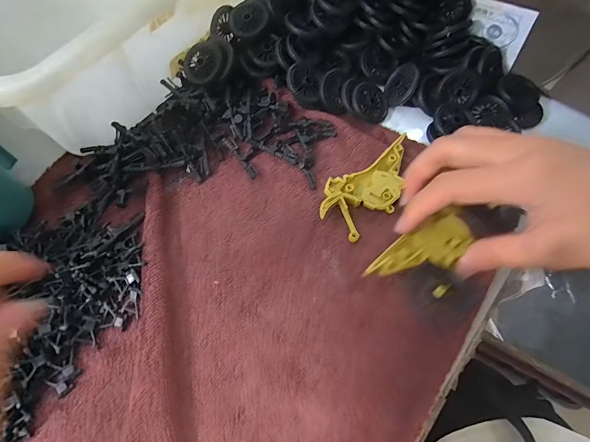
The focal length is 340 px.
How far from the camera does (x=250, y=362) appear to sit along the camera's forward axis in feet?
0.77

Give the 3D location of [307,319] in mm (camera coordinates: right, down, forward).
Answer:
(9, 71, 246)

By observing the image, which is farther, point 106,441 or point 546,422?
point 546,422

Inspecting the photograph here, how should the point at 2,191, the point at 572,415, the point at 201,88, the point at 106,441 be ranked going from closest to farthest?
the point at 106,441 → the point at 2,191 → the point at 201,88 → the point at 572,415

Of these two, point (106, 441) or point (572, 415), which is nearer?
point (106, 441)

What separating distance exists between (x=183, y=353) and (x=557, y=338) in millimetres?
867

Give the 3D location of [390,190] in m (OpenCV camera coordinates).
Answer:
(0.078, -0.025, 0.277)

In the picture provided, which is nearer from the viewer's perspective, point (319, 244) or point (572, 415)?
point (319, 244)

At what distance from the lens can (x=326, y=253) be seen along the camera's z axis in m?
0.27

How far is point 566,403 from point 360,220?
0.89 m

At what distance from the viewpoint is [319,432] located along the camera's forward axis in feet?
0.71

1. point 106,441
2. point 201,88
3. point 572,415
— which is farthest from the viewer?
point 572,415

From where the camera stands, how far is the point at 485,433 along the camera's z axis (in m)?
0.33

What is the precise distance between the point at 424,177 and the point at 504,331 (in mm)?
774

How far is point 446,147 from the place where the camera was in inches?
8.08

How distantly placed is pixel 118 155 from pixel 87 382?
0.572 ft

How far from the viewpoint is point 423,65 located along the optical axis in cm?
32.3

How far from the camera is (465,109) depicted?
0.31 metres

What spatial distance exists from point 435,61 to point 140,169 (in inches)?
11.16

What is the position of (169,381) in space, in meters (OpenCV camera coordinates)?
(-0.082, 0.105, 0.224)

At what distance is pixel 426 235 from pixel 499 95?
18.5 centimetres

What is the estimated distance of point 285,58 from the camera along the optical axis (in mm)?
317

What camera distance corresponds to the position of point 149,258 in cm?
25.5
